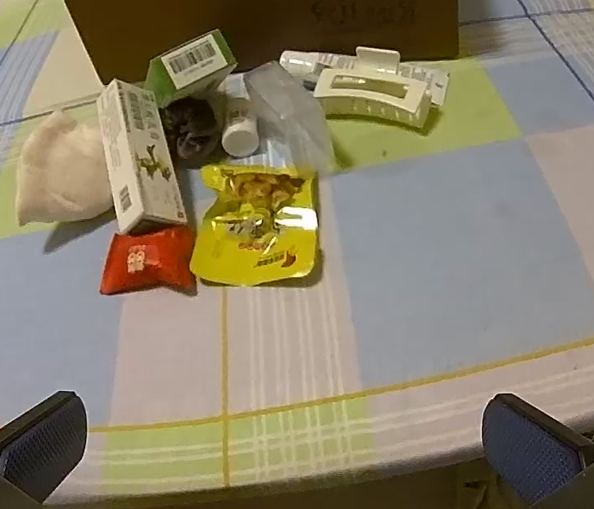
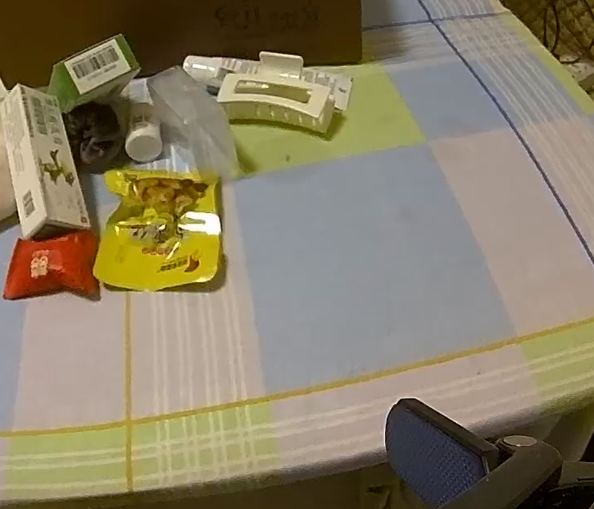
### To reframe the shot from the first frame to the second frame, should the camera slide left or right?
right

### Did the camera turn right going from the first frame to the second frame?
yes

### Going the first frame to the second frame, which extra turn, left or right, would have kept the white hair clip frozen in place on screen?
left

